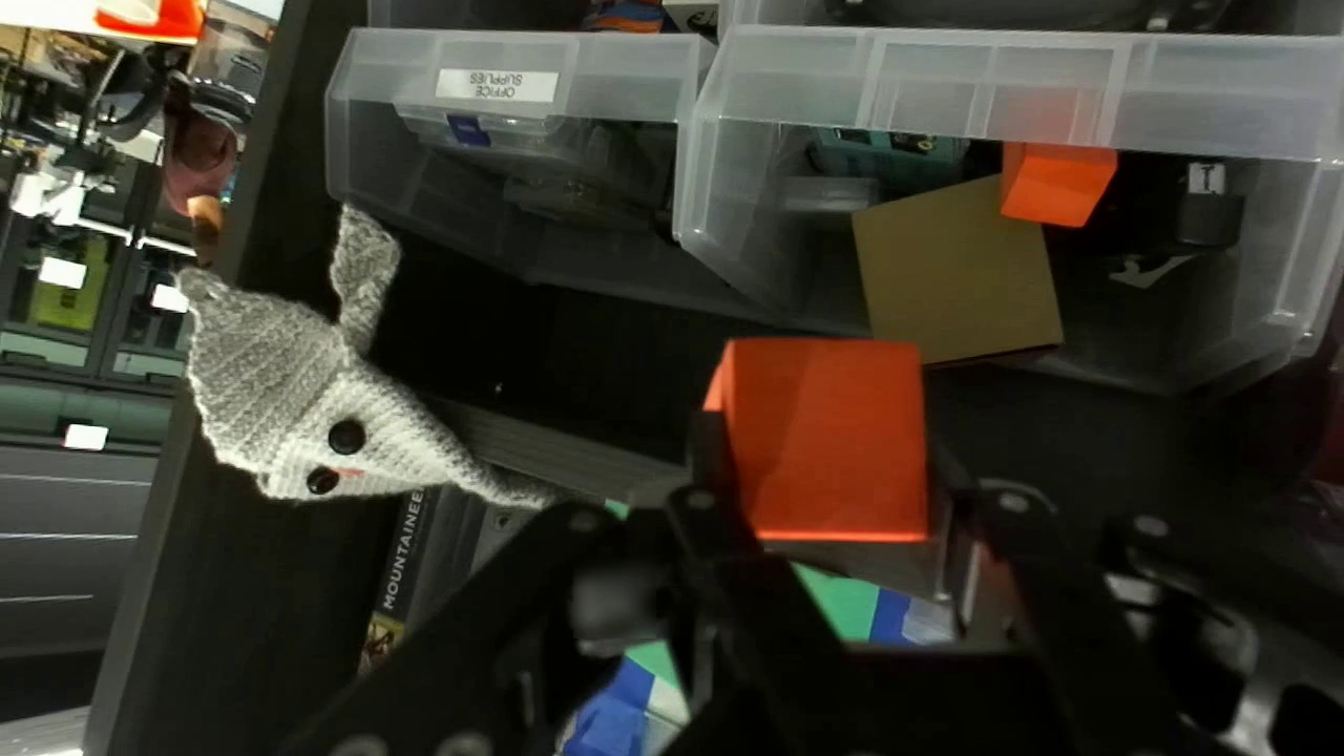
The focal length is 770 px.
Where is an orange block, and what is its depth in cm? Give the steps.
Pixel: (819, 397)
Opposite edges: (814, 339), (818, 539)
Span in pixels = sqrt((818 - 814)**2 + (539 - 339)**2) = 200 px
Real span ~ 3.8 cm
Depth = focal length * real span / span in pixels = 770 * 3.8 / 200 = 14.6 cm
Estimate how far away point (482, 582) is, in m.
0.103
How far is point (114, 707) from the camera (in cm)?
48.0
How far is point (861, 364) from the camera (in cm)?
14.9
